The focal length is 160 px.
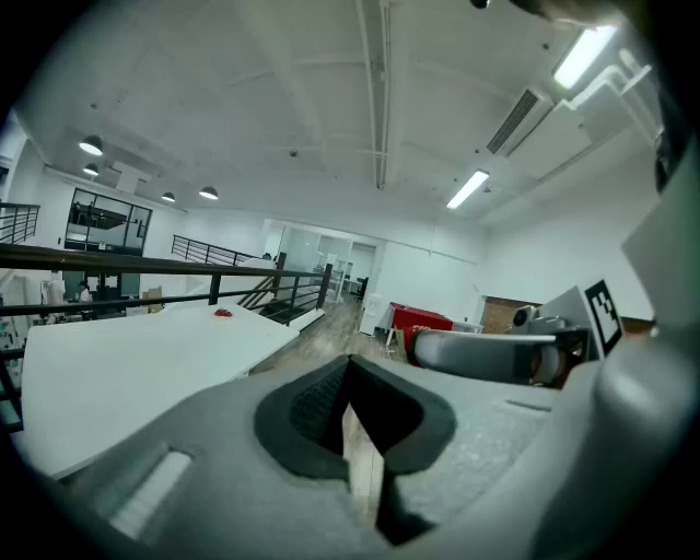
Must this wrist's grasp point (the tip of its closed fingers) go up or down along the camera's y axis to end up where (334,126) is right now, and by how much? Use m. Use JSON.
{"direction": "up", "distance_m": 2.794}

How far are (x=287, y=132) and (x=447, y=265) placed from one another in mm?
4695

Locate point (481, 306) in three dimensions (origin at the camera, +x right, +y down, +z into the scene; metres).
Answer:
(3.360, 0.774, 3.527)

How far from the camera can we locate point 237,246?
5022mm

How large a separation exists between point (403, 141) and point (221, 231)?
6390 millimetres

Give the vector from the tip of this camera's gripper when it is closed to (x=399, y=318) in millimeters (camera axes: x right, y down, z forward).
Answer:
(945, 762, 2938)

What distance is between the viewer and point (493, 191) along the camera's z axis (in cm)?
242.2

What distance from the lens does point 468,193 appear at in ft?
7.248

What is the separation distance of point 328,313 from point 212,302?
355.2 cm

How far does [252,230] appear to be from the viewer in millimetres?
4967

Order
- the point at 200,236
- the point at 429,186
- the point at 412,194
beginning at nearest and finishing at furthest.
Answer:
the point at 429,186, the point at 412,194, the point at 200,236

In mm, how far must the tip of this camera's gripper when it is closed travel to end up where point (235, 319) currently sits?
1073

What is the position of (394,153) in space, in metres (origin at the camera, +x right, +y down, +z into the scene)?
(0.806, -2.256, 2.557)

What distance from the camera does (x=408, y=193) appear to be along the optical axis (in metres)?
3.874

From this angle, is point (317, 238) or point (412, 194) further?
point (317, 238)

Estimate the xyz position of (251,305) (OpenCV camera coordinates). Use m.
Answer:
(-2.391, 0.704, 3.596)

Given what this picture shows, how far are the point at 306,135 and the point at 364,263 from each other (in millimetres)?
5144

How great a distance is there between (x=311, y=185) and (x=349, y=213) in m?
1.436

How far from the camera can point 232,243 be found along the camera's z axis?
16.566 feet

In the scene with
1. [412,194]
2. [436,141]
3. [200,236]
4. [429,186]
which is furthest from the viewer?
[200,236]

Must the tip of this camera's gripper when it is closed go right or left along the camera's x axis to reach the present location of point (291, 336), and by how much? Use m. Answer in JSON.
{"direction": "left", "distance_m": 0.368}

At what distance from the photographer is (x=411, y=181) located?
3.387 meters

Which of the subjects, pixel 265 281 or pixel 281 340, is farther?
pixel 265 281

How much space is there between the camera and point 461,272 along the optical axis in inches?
145.13

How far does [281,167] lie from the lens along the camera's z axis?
4182mm

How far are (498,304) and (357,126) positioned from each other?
15.543 ft

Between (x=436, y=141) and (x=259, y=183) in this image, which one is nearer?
(x=436, y=141)
